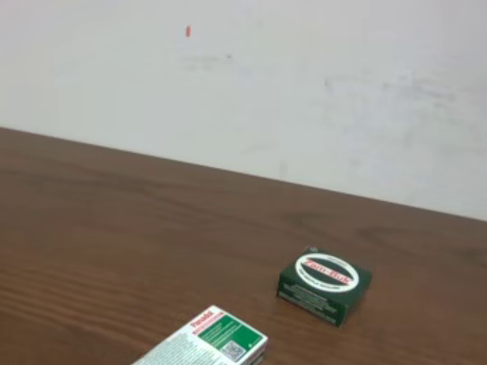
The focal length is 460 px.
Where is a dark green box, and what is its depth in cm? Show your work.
Pixel: (323, 283)
Edge pixels: (289, 266), (357, 301)
Size in the image = sqrt((357 - 289)^2 + (301 - 266)^2) = 76 px
Physical size ≈ 6.4 cm
Distance from the camera = focal length * physical size / size in the image = 460 * 6.4 / 76 = 38.7 cm
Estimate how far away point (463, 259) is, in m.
0.497
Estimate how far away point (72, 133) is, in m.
0.650
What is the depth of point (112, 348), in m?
0.331
